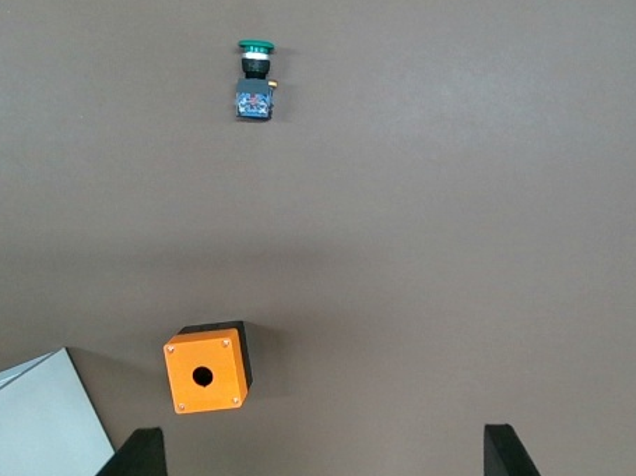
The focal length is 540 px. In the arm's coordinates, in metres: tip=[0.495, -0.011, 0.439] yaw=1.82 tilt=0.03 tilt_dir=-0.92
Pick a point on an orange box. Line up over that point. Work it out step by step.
Orange box: at (207, 355)
Going straight down, the gripper lands at: (360, 239)
Offset right in the picture ≈ -0.160 m
Offset up in the picture ≈ -0.114 m
Picture right, in the arm's axes = (cos(yaw), sin(yaw)) = (cos(1.82), sin(1.82)) = (-0.247, 0.969)
Picture up, in the arm's axes = (-sin(yaw), cos(yaw)) = (-0.969, -0.247)
Move = offset right × picture right + offset up × picture up = -0.160 × (-0.247, 0.969) + (-0.114) × (-0.969, -0.247) = (0.150, -0.127) m
New position = tip + move = (0.495, -0.011) + (0.150, -0.127) = (0.645, -0.138) m
Distance to move = √(0.150² + (-0.127)²) = 0.197 m
Lined up already (within 0.02 m)? 0.197 ≥ 0.02, so no
